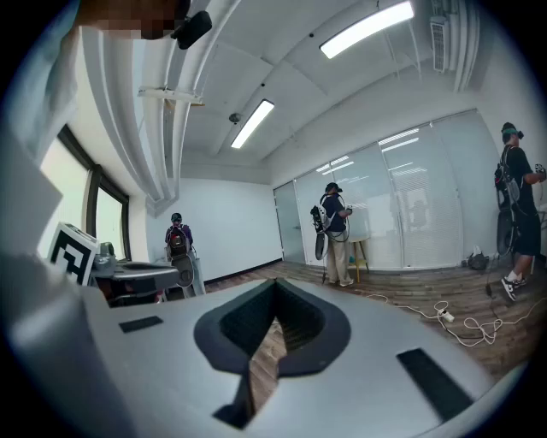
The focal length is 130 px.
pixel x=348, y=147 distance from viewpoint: 88.0in
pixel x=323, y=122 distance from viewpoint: 99.7in
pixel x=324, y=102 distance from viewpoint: 80.0in
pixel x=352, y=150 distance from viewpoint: 86.0in
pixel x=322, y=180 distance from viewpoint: 110.2in
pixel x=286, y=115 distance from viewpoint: 94.5in
